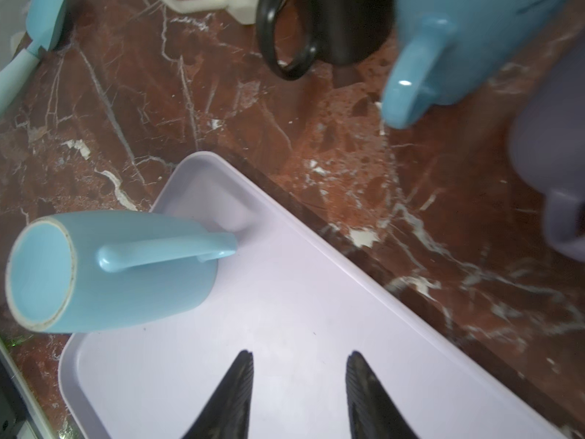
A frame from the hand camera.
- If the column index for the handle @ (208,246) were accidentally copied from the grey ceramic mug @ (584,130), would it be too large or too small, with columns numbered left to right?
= too large
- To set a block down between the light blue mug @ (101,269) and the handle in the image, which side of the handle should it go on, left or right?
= left
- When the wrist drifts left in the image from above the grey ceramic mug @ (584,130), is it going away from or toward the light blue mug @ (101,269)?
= toward
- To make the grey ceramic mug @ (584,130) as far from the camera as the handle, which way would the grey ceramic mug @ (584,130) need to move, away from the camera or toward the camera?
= away from the camera
